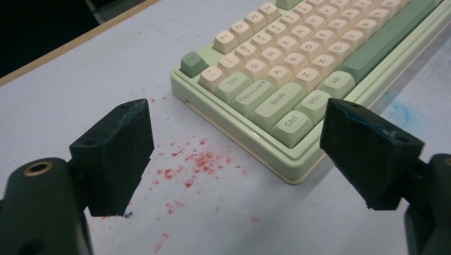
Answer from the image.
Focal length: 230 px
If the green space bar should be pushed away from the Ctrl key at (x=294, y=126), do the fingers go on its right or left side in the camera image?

left

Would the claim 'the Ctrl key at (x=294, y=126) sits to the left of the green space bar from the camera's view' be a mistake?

no

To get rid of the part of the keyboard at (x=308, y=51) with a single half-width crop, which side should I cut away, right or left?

right

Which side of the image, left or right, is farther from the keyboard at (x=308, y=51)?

left

